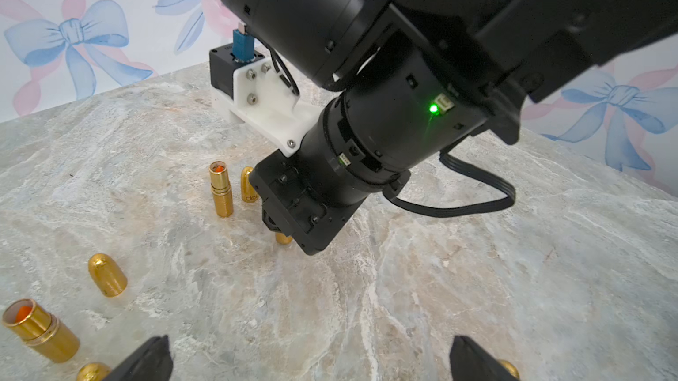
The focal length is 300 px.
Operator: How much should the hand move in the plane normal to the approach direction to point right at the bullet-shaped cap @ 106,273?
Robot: left: 0.161 m / down: 0.080 m
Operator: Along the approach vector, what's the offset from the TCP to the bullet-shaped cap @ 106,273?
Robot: around 0.116 m
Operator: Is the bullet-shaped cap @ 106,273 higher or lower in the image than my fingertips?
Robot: higher
